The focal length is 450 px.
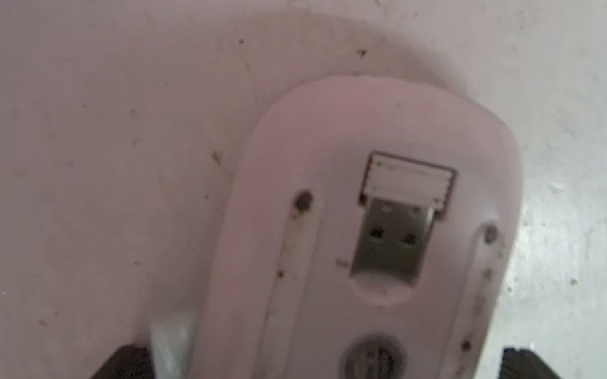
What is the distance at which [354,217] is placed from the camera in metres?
0.074

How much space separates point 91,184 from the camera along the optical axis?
0.095m

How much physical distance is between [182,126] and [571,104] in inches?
3.27

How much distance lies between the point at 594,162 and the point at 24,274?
0.126 m

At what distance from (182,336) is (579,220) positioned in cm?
9.5

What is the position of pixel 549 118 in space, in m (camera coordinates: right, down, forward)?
(0.054, -0.015, 0.093)

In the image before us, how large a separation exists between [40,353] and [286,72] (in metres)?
0.078

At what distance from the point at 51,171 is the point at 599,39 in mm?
116

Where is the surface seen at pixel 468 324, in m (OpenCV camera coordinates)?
(0.030, 0.022, 0.082)

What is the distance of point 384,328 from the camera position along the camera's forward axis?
8.1 cm

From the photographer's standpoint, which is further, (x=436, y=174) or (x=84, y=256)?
(x=84, y=256)

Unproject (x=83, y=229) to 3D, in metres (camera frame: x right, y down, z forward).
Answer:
(-0.045, 0.007, 0.098)

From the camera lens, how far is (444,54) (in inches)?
3.44

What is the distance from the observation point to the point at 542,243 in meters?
0.104

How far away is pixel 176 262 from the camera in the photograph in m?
0.102

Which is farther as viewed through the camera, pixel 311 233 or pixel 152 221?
pixel 152 221

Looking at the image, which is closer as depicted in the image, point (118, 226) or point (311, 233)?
point (311, 233)

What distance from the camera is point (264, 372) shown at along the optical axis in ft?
0.266

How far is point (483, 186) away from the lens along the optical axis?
74mm

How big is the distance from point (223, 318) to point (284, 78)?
43 millimetres

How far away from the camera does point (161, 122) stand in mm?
91
